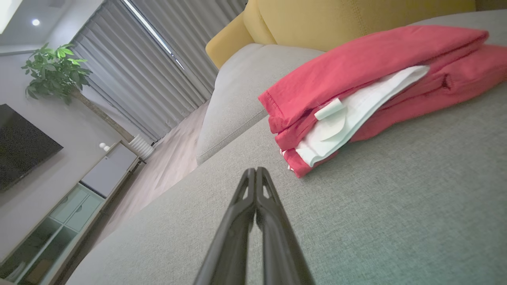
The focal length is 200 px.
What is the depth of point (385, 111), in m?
0.175
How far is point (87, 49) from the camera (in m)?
3.068
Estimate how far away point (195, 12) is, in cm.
298.8
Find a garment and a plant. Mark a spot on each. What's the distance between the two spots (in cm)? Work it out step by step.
Garment: at (380, 83), depth: about 17.4 cm
Plant: at (55, 71), depth: about 240.5 cm
Difference in the image plane: about 289.4 cm
Depth difference = 240.5 - 17.4 = 223.1 cm
Straight-line distance = sqrt(difference in the image plane^2 + depth difference^2) = sqrt(289.4^2 + 223.1^2) = 365.4 cm
